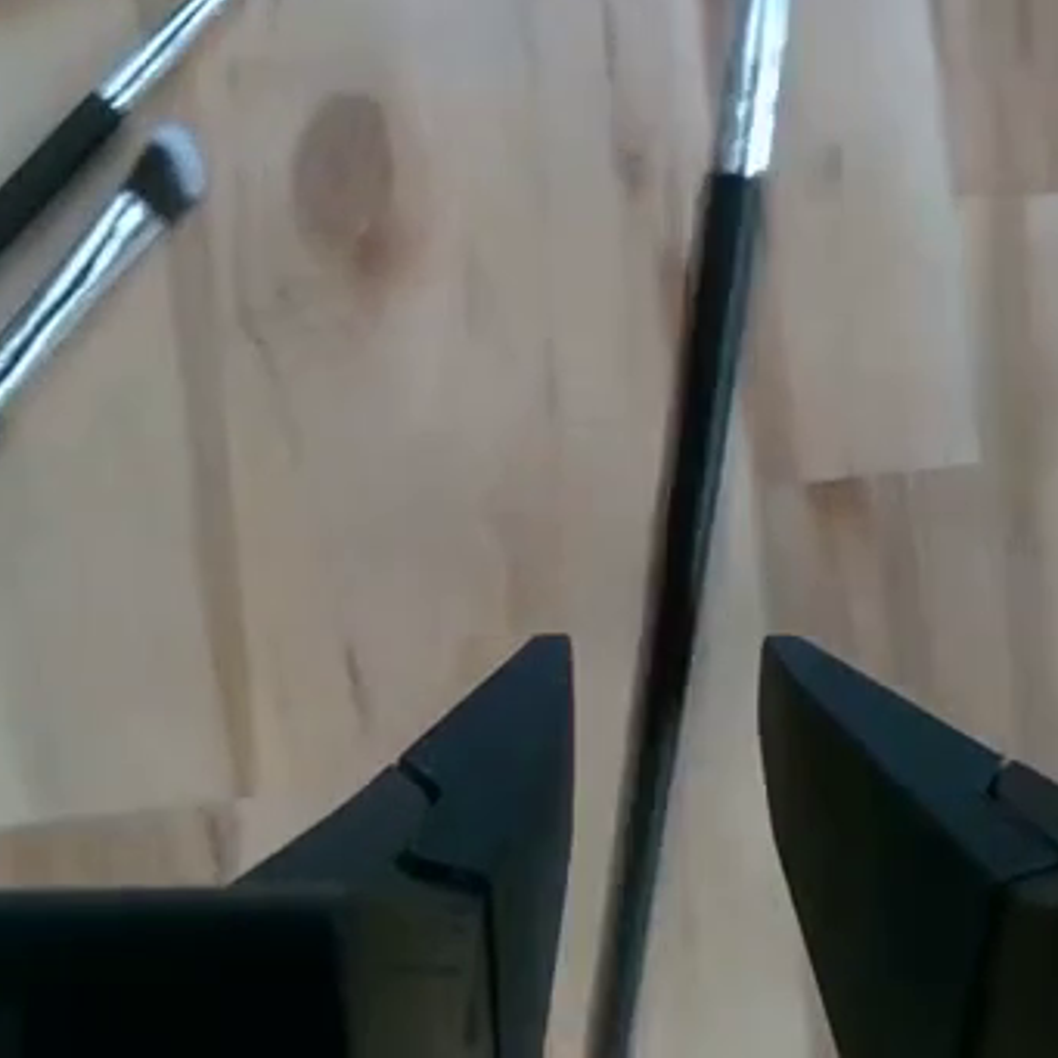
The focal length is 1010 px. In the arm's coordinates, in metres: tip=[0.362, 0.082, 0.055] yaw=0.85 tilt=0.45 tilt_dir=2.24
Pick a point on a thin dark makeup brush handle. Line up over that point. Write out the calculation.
Thin dark makeup brush handle: pixel (60, 156)
Where the gripper would land: (616, 641)
Error right in the picture ≈ -0.091 m
Error up in the picture ≈ 0.078 m
Picture right, in the arm's axes = (cos(yaw), sin(yaw)) = (cos(0.85), sin(0.85)) = (0.660, 0.751)
Picture up, in the arm's axes = (-sin(yaw), cos(yaw)) = (-0.751, 0.660)
Move = error right × picture right + error up × picture up = -0.091 × (0.660, 0.751) + 0.078 × (-0.751, 0.660) = (-0.119, -0.017) m
New position = tip + move = (0.362, 0.082) + (-0.119, -0.017) = (0.243, 0.065) m
Length of the move = √((-0.119)² + (-0.017)²) = 0.120 m
Already lined up (within 0.02 m)? 0.120 ≥ 0.02, so no
